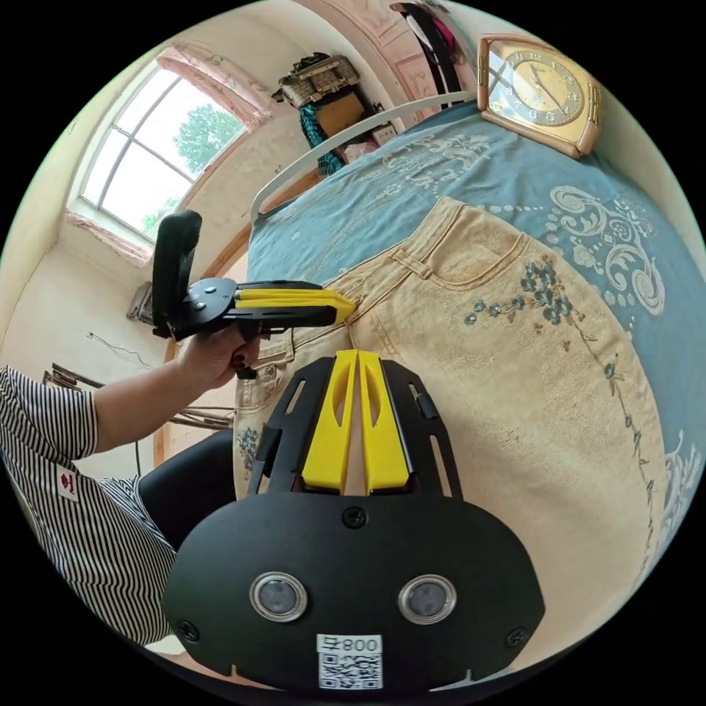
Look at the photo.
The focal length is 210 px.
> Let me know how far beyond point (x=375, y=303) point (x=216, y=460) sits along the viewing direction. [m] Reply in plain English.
The extra depth of point (x=216, y=460) over point (x=375, y=303) is 0.055 m.
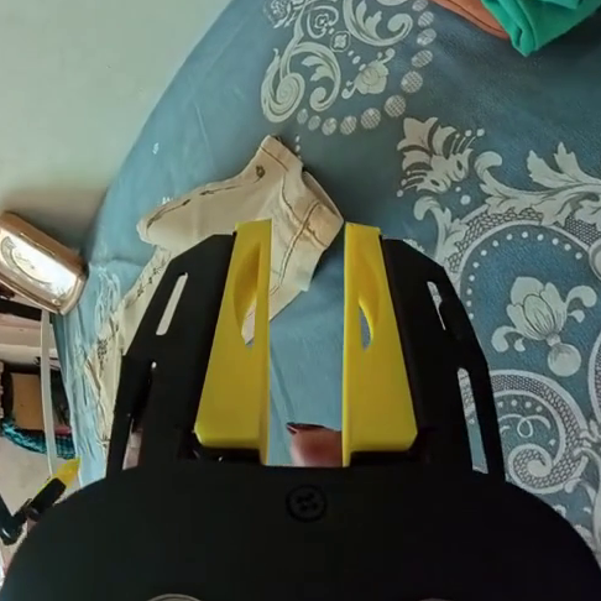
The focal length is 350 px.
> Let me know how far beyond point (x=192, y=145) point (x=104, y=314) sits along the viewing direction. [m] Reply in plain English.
The extra depth of point (x=104, y=314) over point (x=192, y=145) is 0.303 m.
